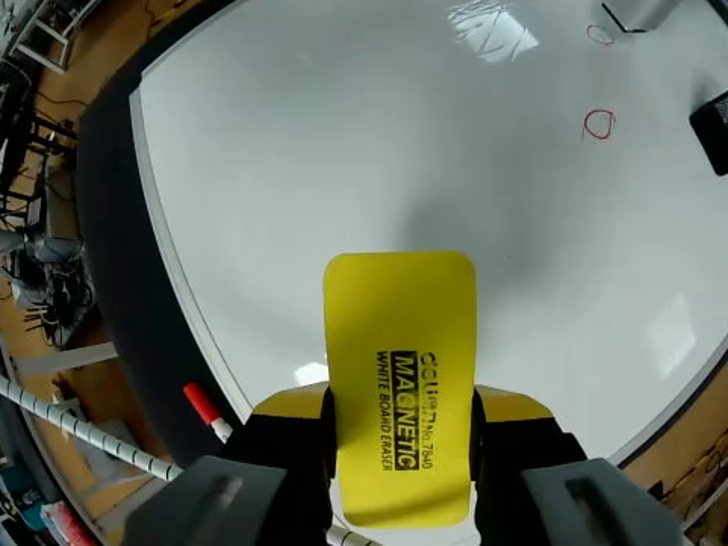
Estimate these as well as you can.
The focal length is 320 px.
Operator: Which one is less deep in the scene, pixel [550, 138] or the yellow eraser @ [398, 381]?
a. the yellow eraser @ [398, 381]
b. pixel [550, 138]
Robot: a
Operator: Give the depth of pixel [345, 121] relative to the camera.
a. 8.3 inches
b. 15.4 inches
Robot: a
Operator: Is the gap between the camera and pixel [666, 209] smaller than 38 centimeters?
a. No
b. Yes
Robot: b
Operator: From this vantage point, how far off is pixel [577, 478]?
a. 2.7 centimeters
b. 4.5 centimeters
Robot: b
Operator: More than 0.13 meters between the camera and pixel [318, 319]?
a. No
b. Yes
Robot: b
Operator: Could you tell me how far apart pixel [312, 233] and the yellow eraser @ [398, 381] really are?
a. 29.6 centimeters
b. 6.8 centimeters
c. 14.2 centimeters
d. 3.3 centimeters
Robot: c
